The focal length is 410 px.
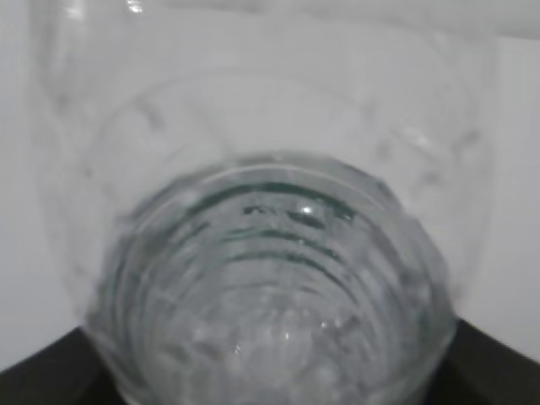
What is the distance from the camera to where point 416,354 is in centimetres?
7.9

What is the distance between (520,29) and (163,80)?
0.31 m

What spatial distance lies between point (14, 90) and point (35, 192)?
0.419 ft

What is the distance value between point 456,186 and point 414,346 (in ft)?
0.51

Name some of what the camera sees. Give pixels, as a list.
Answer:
- bottle (270, 254)

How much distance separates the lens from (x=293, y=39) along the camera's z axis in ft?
1.18

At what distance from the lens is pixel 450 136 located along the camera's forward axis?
0.809 feet

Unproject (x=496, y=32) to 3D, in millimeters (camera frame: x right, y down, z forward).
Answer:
(197, -137, 367)

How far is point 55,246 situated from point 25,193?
4.7 cm

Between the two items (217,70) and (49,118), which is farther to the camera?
(217,70)

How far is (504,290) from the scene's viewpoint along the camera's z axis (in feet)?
0.55

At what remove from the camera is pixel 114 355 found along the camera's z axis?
7.4cm

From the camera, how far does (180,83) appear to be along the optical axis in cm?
30.9

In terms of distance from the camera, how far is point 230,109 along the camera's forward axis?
0.28 m

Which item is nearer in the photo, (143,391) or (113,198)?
(143,391)

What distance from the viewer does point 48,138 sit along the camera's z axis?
0.26m

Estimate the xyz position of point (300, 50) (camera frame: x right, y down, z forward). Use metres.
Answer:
(0.024, -0.114, 0.344)

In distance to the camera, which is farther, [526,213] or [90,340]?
[526,213]
